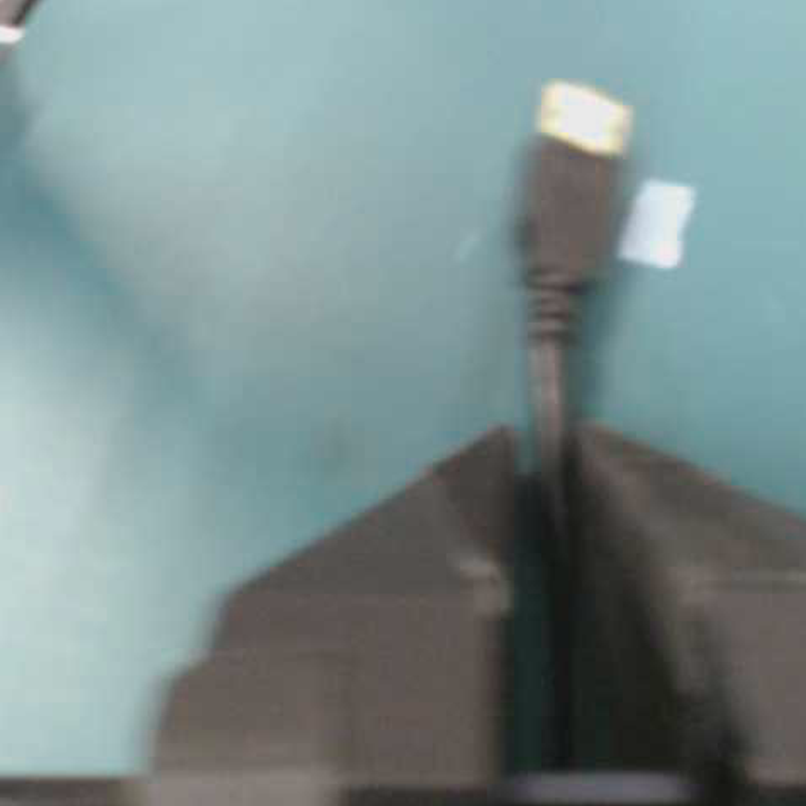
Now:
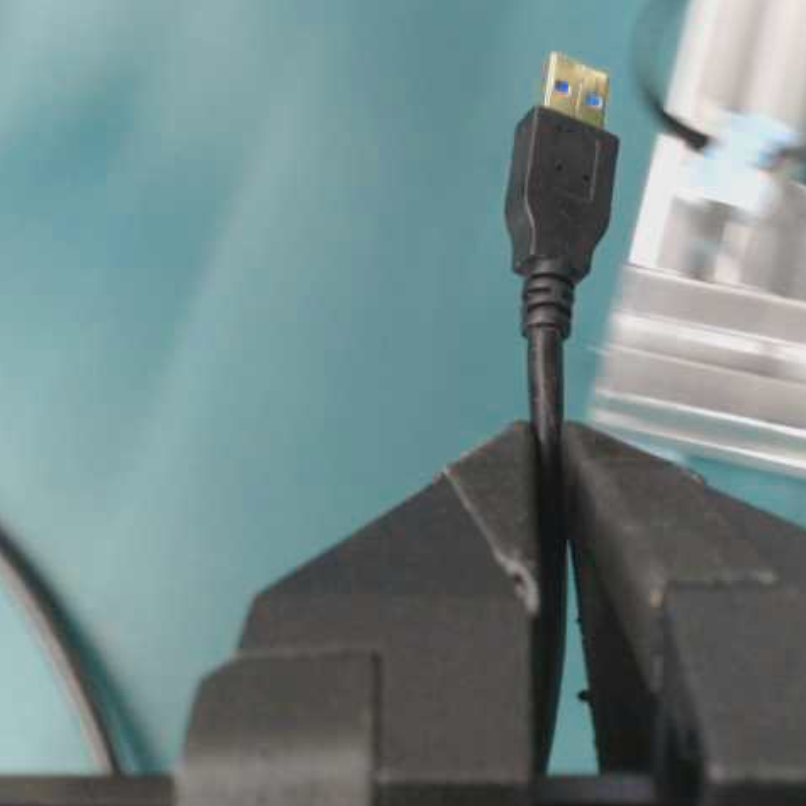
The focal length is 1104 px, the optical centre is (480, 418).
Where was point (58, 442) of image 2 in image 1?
out of view
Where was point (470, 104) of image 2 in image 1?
out of view
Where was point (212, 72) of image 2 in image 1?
out of view
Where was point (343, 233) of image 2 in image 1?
out of view
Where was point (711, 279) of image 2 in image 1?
out of view
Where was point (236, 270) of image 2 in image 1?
out of view
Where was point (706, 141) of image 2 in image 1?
out of view
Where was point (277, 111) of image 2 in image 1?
out of view
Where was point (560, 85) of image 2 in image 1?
moved
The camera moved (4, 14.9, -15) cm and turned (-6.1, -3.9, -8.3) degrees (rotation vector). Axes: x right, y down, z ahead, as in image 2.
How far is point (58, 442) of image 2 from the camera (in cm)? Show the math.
Match in image 1: out of view, so can't triangulate
Estimated depth: about 24.9 cm
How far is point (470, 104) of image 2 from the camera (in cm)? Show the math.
Match in image 1: out of view, so can't triangulate
Estimated depth: about 27.3 cm
